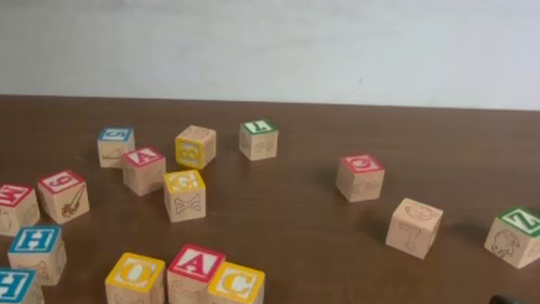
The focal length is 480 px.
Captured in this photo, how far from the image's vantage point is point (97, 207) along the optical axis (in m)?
0.404

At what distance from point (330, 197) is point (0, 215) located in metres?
0.282

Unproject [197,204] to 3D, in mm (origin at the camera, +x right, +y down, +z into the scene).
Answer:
(-61, 44, 394)

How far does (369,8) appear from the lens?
1.891 ft

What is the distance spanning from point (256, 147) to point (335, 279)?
0.177m

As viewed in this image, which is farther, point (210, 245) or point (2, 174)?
point (2, 174)

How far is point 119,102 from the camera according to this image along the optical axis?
1.983 feet

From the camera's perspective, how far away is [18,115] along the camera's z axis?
0.553 m

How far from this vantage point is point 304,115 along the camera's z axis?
1.968 feet

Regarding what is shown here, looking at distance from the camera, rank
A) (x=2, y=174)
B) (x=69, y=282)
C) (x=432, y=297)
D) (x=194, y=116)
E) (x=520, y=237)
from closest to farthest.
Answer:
(x=69, y=282)
(x=432, y=297)
(x=520, y=237)
(x=2, y=174)
(x=194, y=116)

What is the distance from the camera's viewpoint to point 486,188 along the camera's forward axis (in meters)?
0.478

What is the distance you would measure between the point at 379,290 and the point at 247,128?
0.702ft

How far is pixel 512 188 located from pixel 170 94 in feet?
1.316

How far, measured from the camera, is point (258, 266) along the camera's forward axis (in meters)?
0.356

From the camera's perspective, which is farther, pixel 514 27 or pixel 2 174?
pixel 514 27

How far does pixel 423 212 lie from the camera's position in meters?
0.380

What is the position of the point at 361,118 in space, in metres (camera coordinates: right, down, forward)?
(0.110, -0.041, 0.601)

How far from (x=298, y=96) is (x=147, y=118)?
19.6 centimetres

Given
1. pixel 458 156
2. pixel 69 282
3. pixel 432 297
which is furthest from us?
pixel 458 156

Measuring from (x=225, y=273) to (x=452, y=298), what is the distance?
163 millimetres

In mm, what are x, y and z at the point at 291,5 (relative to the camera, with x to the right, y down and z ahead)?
(23, -172, 569)

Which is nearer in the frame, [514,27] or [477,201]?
[477,201]

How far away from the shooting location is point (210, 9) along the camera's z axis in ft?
1.858
